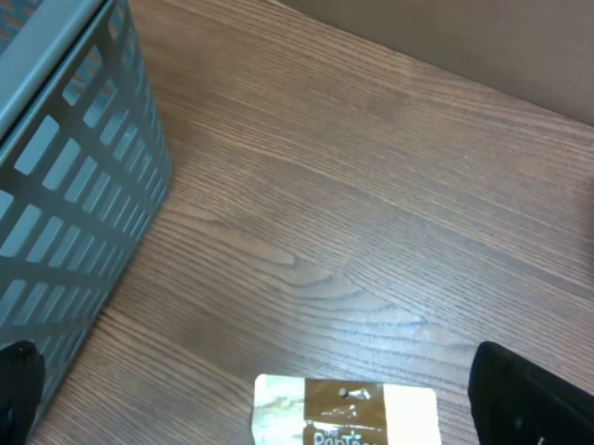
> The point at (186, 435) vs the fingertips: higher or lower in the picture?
lower
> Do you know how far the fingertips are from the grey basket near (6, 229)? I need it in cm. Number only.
12.7
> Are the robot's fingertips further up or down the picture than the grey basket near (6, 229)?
down
